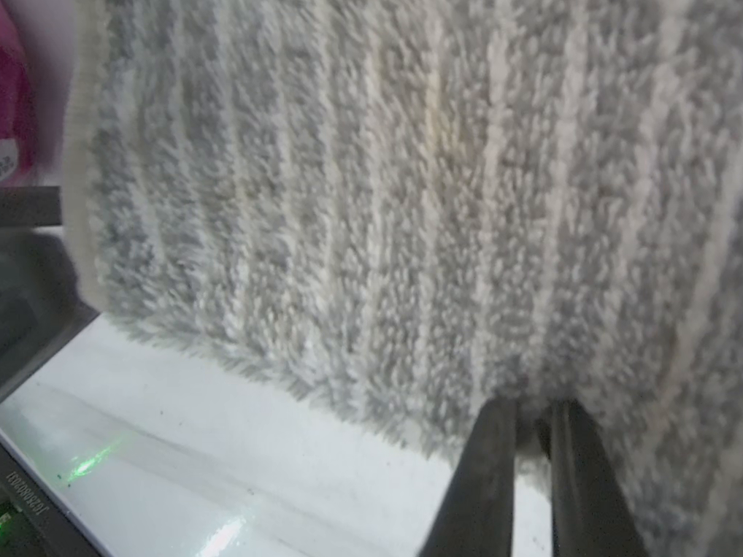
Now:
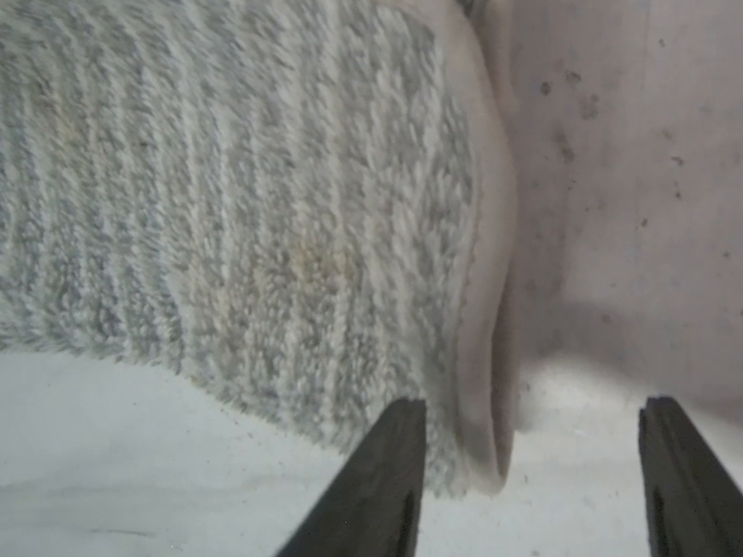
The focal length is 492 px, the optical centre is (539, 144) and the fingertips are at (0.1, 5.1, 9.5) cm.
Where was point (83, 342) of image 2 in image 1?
[412, 436]
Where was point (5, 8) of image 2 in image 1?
out of view
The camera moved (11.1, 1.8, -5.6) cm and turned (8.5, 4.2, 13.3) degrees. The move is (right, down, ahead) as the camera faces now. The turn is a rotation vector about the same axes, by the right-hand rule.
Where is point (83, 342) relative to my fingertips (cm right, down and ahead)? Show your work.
In image 1: (412, 436)
Lens distortion: small
Without the rotation = (412, 436) rotated by (-8.5, -4.2, -13.3) degrees = (446, 581)
Shift in x = 446 − 83 = 363 px
Pixels from centre = 446 − 539 = -93 px
Depth = (focal length × move right − pixels from centre × move ahead) / shift = (492 × 11.1 − (-93) × (-5.6)) / 363 = (5461.2 − 520.8) / 363 = 4940.4 / 363 = 13.6 cm
Right of the camera ≈ -12.7 cm
Down from the camera ≈ 5.1 cm
Offset = (right, down, depth) − fingertips = (-12.7, 5.1, 13.6) − (0.1, 5.1, 9.5) = (-12.8, 0.0, 4.1) cm
If I closed now, would that point be between the fingertips? no
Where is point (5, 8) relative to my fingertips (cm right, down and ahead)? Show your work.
In image 1: out of view, so can't triangulate
Depth ≈ 12.1 cm
Right of the camera ≈ -13.2 cm
Down from the camera ≈ -3.1 cm
Offset = (right, down, depth) − fingertips = (-13.2, -3.1, 12.1) − (0.1, 5.1, 9.5) = (-13.3, -8.2, 2.6) cm
If I closed now, would that point be between the fingertips? no
